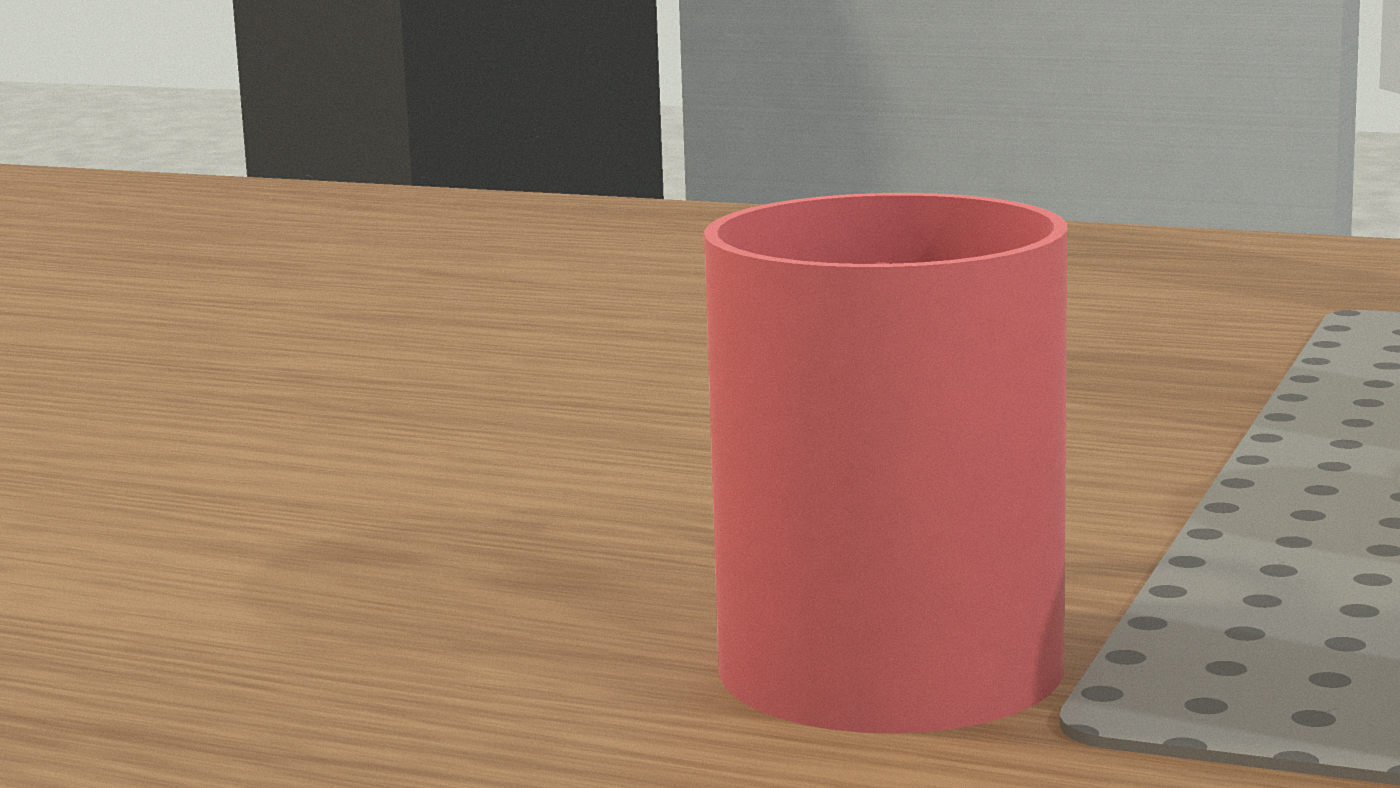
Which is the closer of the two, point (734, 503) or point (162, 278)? Point (734, 503).
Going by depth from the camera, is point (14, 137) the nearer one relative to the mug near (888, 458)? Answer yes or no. No.
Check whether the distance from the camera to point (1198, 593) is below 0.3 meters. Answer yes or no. No.
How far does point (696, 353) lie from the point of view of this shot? About 0.902 meters.
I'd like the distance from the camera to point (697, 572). About 0.674 meters.
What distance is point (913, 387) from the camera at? About 0.544 meters.
